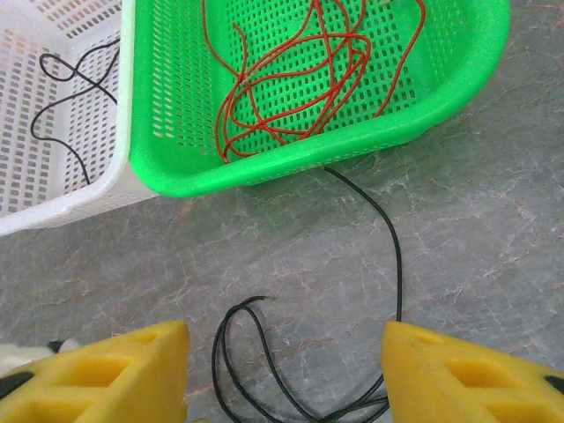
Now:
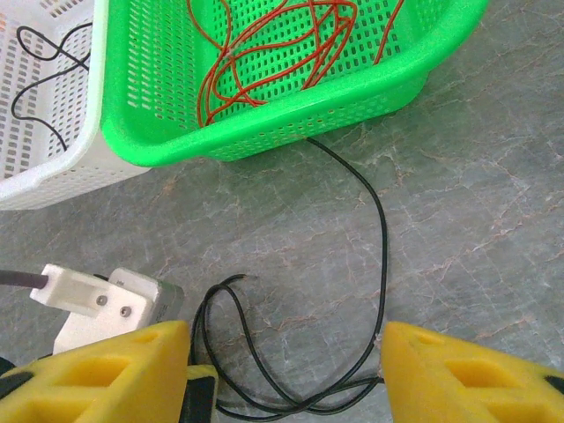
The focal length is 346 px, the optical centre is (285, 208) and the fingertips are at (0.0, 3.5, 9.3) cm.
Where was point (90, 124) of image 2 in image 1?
[119, 156]
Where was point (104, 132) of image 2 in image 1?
[133, 163]
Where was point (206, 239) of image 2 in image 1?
[225, 260]
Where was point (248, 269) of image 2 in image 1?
[267, 290]
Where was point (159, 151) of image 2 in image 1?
[186, 184]
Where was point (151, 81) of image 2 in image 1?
[173, 110]
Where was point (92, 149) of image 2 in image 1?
[121, 179]
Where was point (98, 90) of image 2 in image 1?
[126, 122]
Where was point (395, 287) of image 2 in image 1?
[410, 310]
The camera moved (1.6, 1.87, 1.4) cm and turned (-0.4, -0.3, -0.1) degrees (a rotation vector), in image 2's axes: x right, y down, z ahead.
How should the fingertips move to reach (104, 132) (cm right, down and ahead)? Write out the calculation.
Match in image 1: (133, 163)
Lens distortion: small
Corrected for the turn = (133, 163) rotated by (0.4, 0.3, 0.1) degrees = (135, 160)
Shift in x = 135 - 104 = 31 px
Pixels from centre = 135 - 285 = -150 px
Depth = (focal length * move right - pixels from centre * move ahead) / shift = (346 * 1.6 - (-150) * 1.4) / 31 = (553.6 - (-210)) / 31 = 763.6 / 31 = 24.6 cm
Right of the camera ~ -13.0 cm
Down from the camera ~ -5.5 cm
From the fingertips = (right, down, depth) - fingertips = (-13.0, -5.5, 24.6) - (0.0, 3.5, 9.3) = (-13.0, -9.0, 15.3) cm
Is that point where the fingertips would close? no
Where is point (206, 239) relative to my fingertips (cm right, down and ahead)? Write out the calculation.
Match in image 1: (225, 260)
Lens distortion: small
Corrected for the turn = (225, 260) rotated by (0.4, 0.3, 0.1) degrees = (227, 257)
Shift in x = 227 - 206 = 21 px
Pixels from centre = 227 - 285 = -58 px
Depth = (focal length * move right - pixels from centre * move ahead) / shift = (346 * 1.6 - (-58) * 1.4) / 21 = (553.6 - (-81.2)) / 21 = 634.8 / 21 = 30.2 cm
Right of the camera = (x - centre x) * depth / focal length = (206 - 285) * 30.2 / 346 = -6.9 cm
Down from the camera = (y - centre y) * depth / focal length = (239 - 208) * 30.2 / 346 = 2.7 cm
From the fingertips = (right, down, depth) - fingertips = (-6.9, 2.7, 30.2) - (0.0, 3.5, 9.3) = (-6.9, -0.8, 20.9) cm
Is that point where the fingertips would close? no
